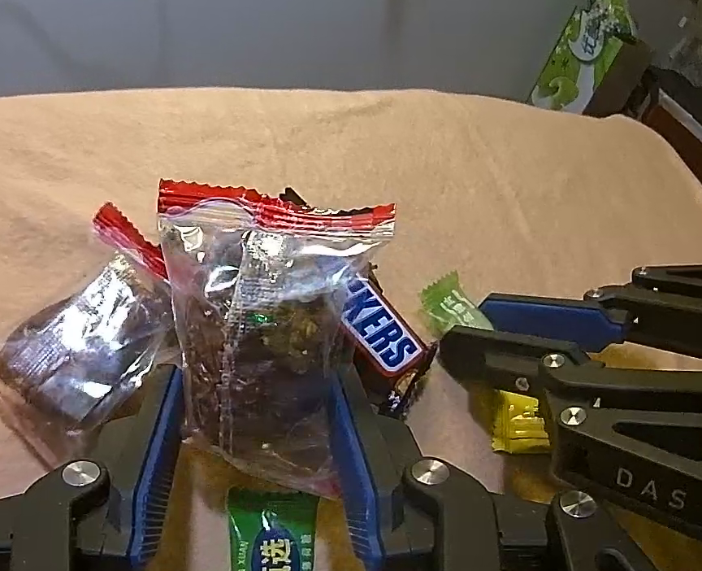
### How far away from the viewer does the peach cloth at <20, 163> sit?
Somewhere near 169 millimetres.

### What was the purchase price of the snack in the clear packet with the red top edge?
The price of the snack cannot be determined from the photo.

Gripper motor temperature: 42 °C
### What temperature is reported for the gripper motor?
The reported gripper motor temperature is 42 °C.

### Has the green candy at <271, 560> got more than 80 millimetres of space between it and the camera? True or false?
true

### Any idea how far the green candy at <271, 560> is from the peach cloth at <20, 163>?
Approximately 177 millimetres.

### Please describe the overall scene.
Several packaged snacks and sweets lie on a surface covered with a peach cloth, and a gripper with blue-lined jaws is positioned around a clear packet. A second black and blue gripper reaches in from the right. A grey wall and a few items, including a green and white box, are visible in the background.

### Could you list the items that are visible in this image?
Visible are two clear packets with red edges, a chocolate bar in a dark wrapper, green and yellow wrapped sweets, black and blue grippers, a peach cloth, and a green and white box in the background.

